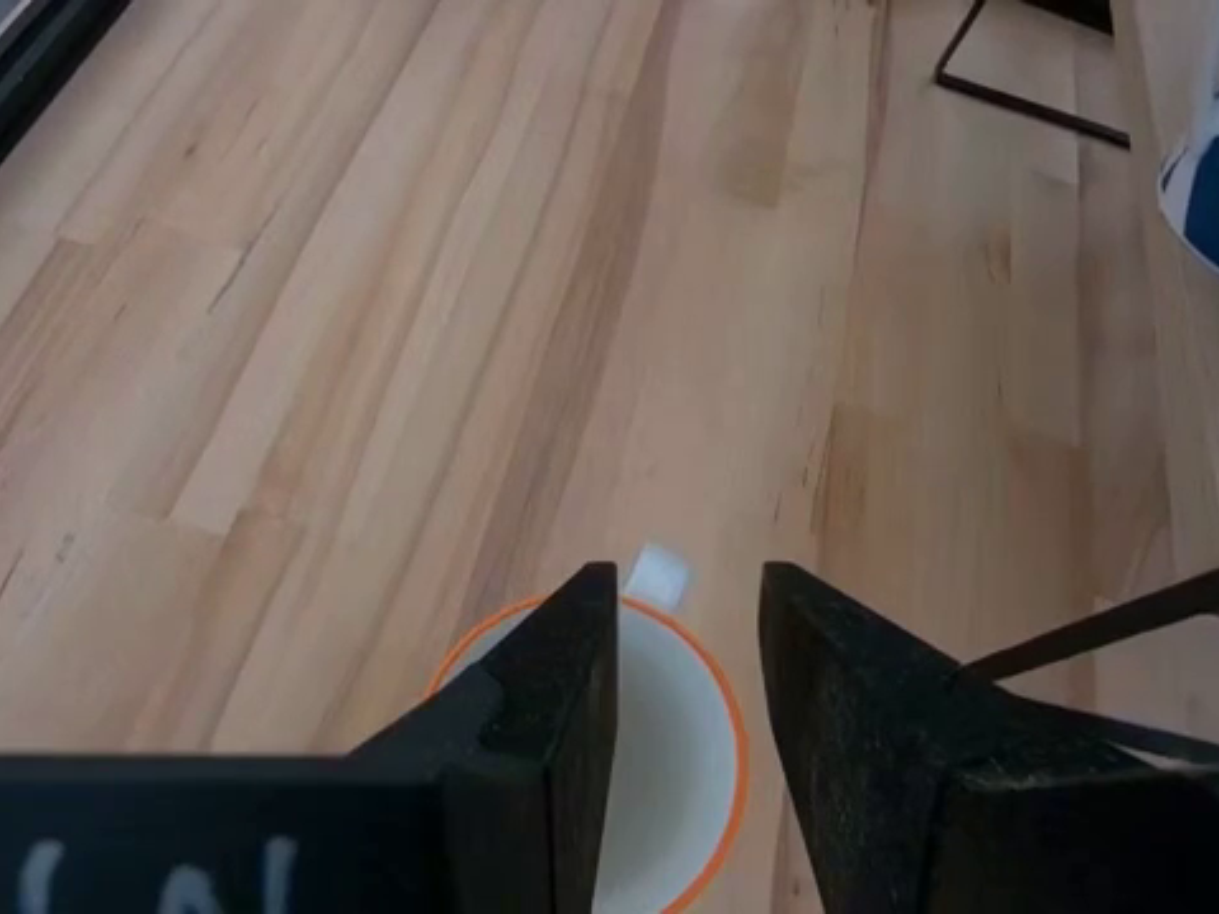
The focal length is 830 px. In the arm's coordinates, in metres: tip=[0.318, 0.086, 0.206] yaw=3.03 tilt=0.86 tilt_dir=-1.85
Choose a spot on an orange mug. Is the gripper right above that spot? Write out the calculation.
Orange mug: pixel (674, 760)
Where the gripper would land: (547, 803)
Error right in the picture ≈ 0.024 m
Error up in the picture ≈ 0.001 m
Picture right, in the arm's axes = (cos(yaw), sin(yaw)) = (cos(3.03), sin(3.03)) = (-0.994, 0.111)
Picture up, in the arm's axes = (-sin(yaw), cos(yaw)) = (-0.111, -0.994)
Move = error right × picture right + error up × picture up = 0.024 × (-0.994, 0.111) + 0.001 × (-0.111, -0.994) = (-0.024, 0.002) m
Goal = tip + move = (0.318, 0.086) + (-0.024, 0.002) = (0.294, 0.088) m
Length of the move = √((-0.024)² + 0.002²) = 0.024 m
Lined up (within 0.02 m)? 0.024 ≥ 0.02, so no
